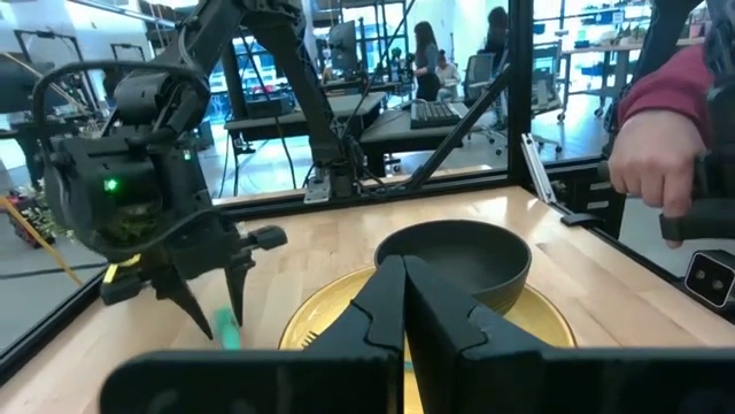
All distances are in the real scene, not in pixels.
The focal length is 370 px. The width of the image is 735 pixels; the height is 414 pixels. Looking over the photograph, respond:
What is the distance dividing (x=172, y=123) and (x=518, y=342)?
1.190 ft

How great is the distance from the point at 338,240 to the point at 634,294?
0.405 meters

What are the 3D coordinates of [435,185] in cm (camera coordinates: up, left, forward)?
(5.1, -13.5, 76.9)

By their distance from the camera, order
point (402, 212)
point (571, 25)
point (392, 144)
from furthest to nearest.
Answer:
point (571, 25), point (392, 144), point (402, 212)

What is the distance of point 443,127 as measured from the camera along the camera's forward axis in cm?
108.3

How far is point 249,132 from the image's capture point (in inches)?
45.87

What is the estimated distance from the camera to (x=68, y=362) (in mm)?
399

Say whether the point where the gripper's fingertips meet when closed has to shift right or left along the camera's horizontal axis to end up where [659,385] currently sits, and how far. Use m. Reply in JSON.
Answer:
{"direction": "right", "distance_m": 0.018}

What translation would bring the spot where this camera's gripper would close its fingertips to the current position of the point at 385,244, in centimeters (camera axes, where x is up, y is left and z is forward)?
(-1.7, -0.6, 29.1)

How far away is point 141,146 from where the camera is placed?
33.0 centimetres

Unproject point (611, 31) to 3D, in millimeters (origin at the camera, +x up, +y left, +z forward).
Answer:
(1882, -2538, 3870)

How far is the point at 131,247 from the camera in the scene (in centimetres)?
31.6

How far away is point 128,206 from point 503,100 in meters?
0.696

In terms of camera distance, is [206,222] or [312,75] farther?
[312,75]

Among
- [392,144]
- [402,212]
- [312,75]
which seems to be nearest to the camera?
[312,75]

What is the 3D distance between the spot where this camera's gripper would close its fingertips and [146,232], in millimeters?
298

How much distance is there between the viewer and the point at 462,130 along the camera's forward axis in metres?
0.735

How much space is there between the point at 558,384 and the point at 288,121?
1.153m

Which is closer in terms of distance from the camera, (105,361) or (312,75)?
(105,361)

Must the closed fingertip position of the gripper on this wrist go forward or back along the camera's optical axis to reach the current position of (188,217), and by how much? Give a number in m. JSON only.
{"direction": "forward", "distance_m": 0.225}

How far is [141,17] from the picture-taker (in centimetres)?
432.9

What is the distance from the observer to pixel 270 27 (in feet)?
1.724

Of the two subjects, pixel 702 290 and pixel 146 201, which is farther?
pixel 702 290

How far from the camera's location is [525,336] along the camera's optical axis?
62 millimetres

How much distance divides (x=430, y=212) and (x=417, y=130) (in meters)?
0.474

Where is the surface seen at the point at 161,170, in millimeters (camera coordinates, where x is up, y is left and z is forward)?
(36, 191, 338)

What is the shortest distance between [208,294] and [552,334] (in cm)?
41.2
